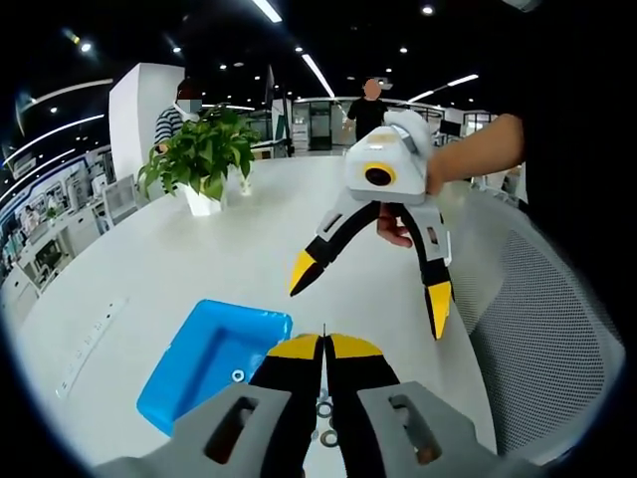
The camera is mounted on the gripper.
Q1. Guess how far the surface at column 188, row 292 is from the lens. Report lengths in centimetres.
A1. 30.3

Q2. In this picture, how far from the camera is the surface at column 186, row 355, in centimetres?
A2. 17.3

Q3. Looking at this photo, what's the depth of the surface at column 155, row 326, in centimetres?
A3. 22.8

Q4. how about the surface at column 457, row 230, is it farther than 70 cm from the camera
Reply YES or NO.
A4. NO

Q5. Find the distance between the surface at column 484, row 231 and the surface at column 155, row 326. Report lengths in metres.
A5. 0.559

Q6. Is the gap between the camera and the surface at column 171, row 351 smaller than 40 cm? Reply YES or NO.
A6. YES

